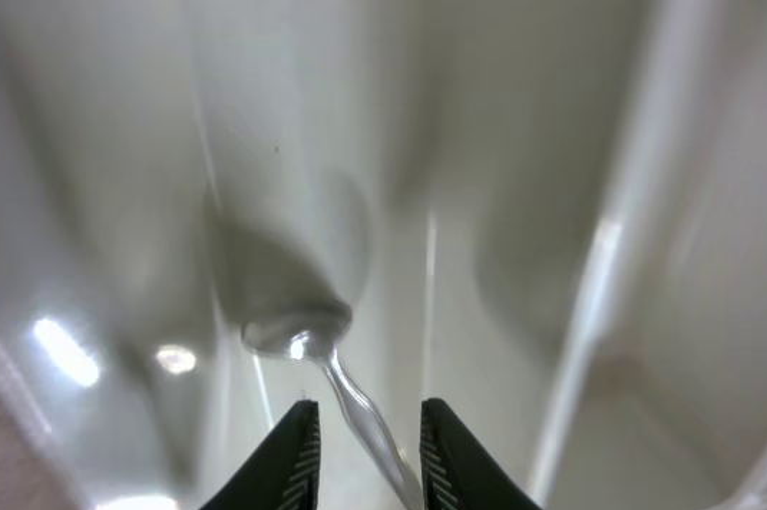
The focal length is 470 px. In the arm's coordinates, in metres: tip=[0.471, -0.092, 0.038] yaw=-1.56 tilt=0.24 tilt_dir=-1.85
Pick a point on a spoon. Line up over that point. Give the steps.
Spoon: at (301, 333)
Spot straight below the gripper: (338, 310)
Offset right in the picture ≈ -0.010 m
Offset up in the picture ≈ -0.006 m
Picture right, in the arm's axes = (cos(yaw), sin(yaw)) = (cos(-1.56), sin(-1.56)) = (0.011, -1.000)
Picture up, in the arm's axes = (-sin(yaw), cos(yaw)) = (1.000, 0.011)
Move = offset right × picture right + offset up × picture up = -0.010 × (0.011, -1.000) + (-0.006) × (1.000, 0.011) = (-0.006, 0.010) m
Target = tip + move = (0.471, -0.092) + (-0.006, 0.010) = (0.465, -0.082) m
Length of the move = √((-0.006)² + 0.010²) = 0.012 m
Lined up to begin with (within 0.02 m)? 0.012 < 0.02, so yes
